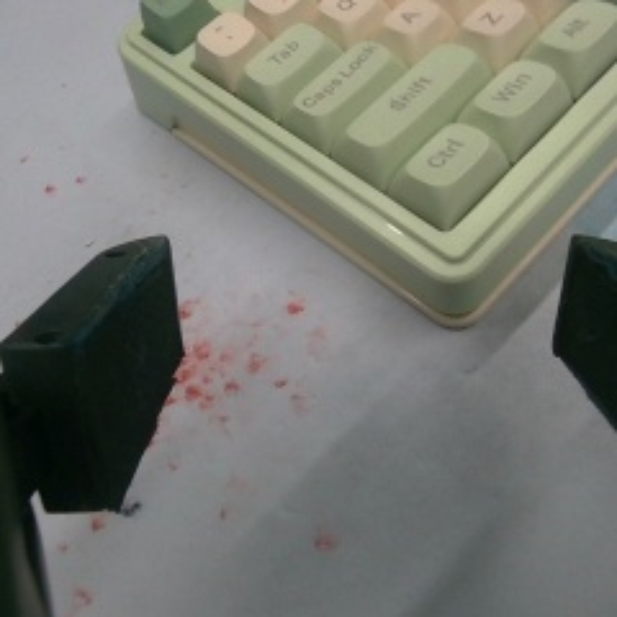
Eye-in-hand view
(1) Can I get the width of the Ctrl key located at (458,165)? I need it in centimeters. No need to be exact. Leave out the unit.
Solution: 2
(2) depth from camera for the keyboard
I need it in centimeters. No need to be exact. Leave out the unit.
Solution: 13
